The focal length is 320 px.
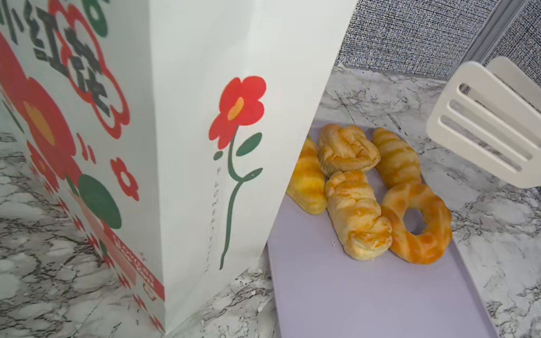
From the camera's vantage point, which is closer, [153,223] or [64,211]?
[153,223]

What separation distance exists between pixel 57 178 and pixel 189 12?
240 mm

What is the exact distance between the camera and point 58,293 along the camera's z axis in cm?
29.9

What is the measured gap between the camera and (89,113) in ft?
0.566

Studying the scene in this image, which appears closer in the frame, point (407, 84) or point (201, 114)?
point (201, 114)

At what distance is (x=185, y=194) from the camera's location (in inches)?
6.86

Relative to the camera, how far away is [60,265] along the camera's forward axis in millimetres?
314

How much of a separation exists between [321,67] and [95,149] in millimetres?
125

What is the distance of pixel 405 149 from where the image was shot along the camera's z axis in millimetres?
455

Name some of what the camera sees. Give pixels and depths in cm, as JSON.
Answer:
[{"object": "tray", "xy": [365, 332], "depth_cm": 31.6}]

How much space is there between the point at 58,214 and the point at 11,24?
0.654 ft

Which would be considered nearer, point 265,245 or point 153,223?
point 153,223

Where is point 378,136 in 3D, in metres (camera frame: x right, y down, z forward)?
(0.173, -0.048, 0.494)

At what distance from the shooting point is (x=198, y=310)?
0.307 meters

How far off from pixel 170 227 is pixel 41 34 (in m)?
0.094

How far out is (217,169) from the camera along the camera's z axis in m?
0.183

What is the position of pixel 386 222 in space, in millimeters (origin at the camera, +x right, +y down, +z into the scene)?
(137, 59, 358)

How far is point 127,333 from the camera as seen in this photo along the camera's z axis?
28.7cm
